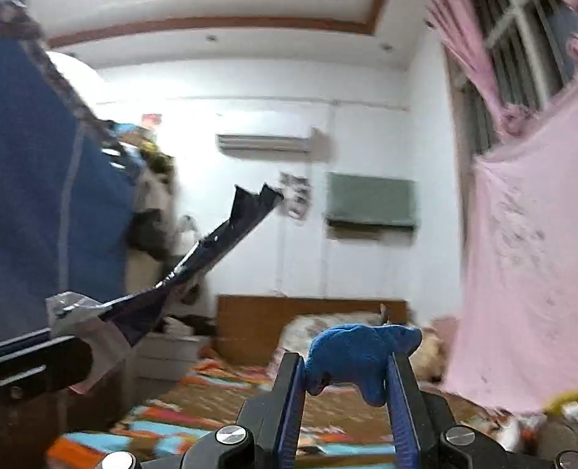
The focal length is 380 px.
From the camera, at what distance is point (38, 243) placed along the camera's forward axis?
1.172m

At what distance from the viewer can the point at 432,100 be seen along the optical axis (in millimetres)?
2636

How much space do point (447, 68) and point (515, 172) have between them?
3.697ft

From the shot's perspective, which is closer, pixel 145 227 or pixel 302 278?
pixel 145 227

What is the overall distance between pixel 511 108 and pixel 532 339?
1074 mm

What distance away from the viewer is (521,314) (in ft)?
4.338

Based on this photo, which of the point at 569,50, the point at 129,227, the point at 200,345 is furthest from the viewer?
the point at 200,345

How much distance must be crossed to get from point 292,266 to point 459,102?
167.8cm

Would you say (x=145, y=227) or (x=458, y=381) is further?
(x=145, y=227)

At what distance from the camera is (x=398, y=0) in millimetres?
2529

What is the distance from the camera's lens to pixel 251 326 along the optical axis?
266.3 cm

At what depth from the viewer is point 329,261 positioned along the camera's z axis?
288.8cm

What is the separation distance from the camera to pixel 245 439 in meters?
0.071

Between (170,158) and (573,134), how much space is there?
110.42 inches

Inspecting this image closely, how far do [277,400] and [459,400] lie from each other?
5.476ft

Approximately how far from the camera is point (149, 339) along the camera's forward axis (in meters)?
2.281

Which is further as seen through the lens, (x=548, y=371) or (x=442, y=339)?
(x=442, y=339)

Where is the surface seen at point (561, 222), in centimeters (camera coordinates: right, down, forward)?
(99.5, -6.4, 114.1)

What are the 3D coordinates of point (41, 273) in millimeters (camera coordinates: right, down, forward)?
(-922, 122, 1182)

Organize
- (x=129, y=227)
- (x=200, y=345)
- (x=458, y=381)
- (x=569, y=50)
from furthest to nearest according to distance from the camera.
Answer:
(x=200, y=345) > (x=129, y=227) > (x=458, y=381) > (x=569, y=50)

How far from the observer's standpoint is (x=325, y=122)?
3.179 m

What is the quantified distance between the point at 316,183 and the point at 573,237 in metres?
2.170

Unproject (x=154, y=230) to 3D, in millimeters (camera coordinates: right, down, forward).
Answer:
(-805, -36, 2171)
